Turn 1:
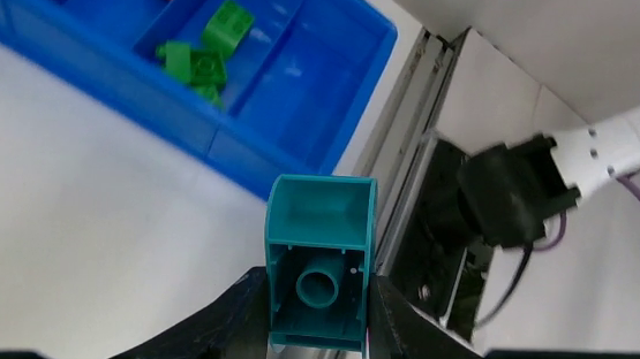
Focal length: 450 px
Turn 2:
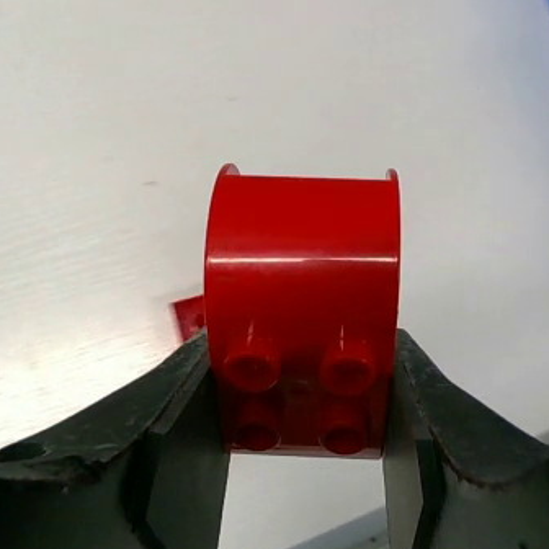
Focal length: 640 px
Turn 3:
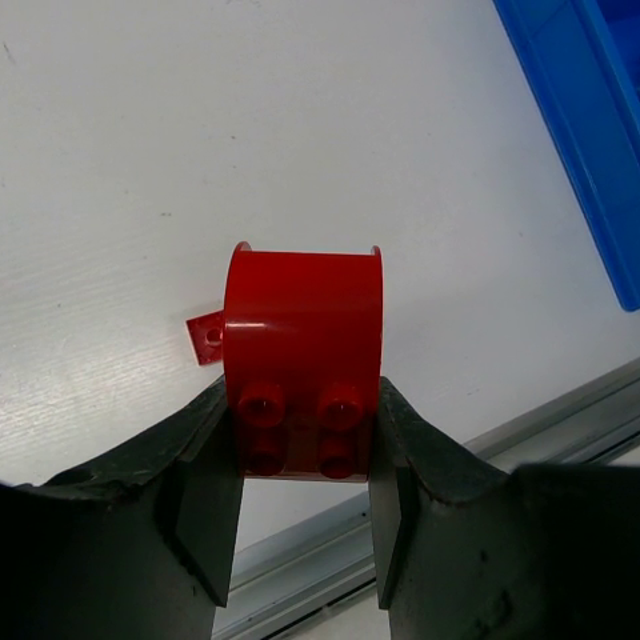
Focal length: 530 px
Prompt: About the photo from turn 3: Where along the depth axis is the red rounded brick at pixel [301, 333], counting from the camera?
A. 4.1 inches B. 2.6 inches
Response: A

